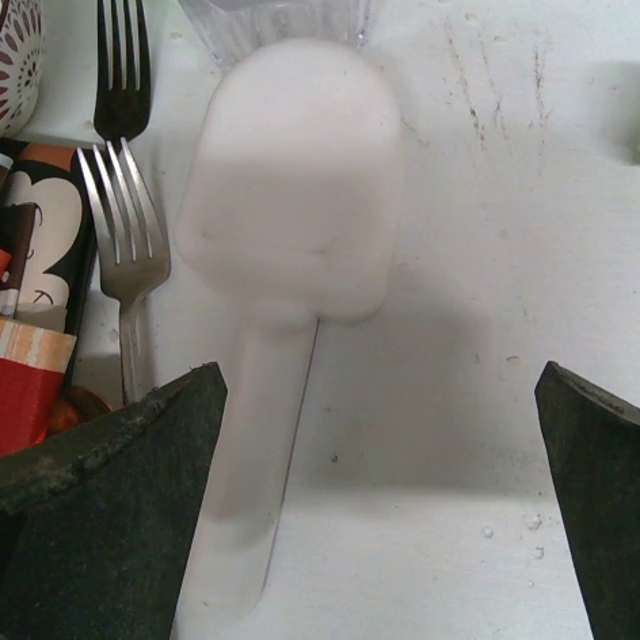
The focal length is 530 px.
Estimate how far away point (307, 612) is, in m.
0.17
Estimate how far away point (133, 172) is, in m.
0.21
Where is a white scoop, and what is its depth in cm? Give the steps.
Position in the image: (288, 220)
Edges: (222, 615), (317, 41)
Apparent size = √((317 − 222)² + (615 − 41)²) = 582 px
Physical size ≈ 18.2 cm
Depth = focal length × physical size ÷ apparent size = 530 × 18.2 ÷ 582 = 16.6 cm
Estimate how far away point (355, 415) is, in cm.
17.9
